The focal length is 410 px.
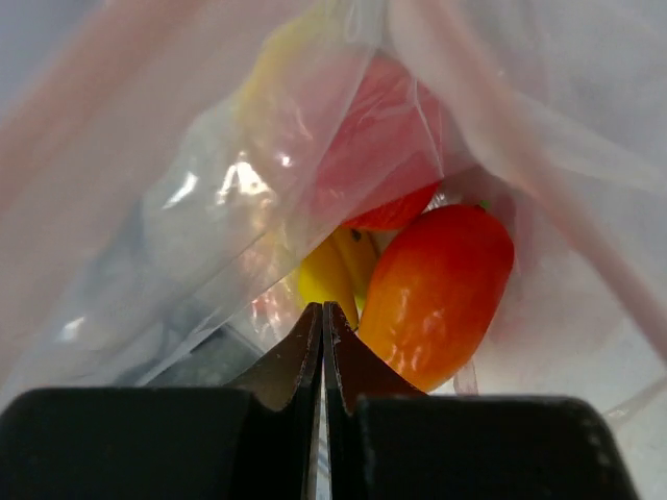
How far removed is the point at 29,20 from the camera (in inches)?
16.72

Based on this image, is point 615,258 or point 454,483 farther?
point 615,258

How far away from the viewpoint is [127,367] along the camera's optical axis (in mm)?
384

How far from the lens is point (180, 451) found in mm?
31

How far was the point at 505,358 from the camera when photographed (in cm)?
20.7

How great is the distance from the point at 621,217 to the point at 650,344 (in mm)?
52

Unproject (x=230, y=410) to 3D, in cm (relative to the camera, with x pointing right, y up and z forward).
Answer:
(-0.8, -1.3, 3.3)

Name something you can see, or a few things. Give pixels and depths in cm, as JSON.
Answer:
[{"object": "yellow banana", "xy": [328, 277], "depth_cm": 22.1}]

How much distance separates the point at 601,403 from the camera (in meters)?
0.178

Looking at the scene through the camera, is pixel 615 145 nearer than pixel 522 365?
Yes

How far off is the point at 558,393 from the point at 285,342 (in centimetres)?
15.5

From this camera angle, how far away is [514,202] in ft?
0.601

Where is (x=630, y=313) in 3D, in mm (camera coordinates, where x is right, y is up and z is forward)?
(118, -24, 161)

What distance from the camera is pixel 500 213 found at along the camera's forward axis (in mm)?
190

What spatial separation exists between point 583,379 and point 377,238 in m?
0.119

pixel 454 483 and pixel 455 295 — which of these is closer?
pixel 454 483

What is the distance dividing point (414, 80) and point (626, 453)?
7.67 inches

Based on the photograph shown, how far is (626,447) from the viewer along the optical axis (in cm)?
17.6
